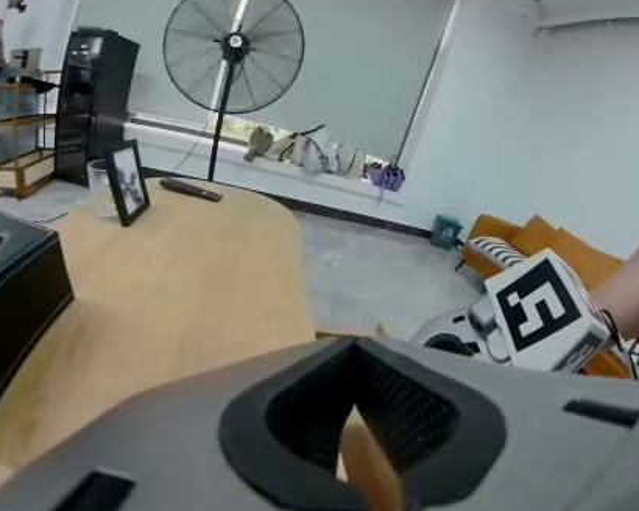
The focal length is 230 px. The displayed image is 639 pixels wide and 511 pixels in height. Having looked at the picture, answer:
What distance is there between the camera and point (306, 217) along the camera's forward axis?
1988 millimetres

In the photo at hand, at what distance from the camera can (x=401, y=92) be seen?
171.5 centimetres

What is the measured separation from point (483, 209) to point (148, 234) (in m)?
2.729

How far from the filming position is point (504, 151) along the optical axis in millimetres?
1843

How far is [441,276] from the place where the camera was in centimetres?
172.0

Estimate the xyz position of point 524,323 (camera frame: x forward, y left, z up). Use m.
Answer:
(0.131, -0.144, -0.055)

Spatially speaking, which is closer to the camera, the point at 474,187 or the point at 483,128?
the point at 483,128

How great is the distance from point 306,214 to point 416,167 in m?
1.099

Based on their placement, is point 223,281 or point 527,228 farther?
point 527,228

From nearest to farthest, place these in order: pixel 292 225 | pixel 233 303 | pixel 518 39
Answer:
pixel 233 303 < pixel 292 225 < pixel 518 39

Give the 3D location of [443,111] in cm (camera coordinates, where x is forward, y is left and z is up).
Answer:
(165.2, -108.4, 127.2)

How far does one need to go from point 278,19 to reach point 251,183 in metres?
1.209

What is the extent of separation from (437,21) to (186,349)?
9.065 feet

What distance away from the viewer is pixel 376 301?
4.303ft

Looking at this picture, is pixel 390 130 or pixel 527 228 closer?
pixel 527 228

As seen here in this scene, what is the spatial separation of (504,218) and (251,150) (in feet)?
8.081

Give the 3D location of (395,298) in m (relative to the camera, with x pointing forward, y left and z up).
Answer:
(1.369, -0.448, -0.267)

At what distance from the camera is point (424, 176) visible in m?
1.964

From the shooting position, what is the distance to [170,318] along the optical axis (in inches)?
10.94

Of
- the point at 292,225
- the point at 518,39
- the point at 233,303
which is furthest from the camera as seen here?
the point at 518,39

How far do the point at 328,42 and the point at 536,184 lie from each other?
227.8 centimetres

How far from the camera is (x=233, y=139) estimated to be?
73.08 inches

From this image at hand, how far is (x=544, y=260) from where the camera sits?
128 millimetres
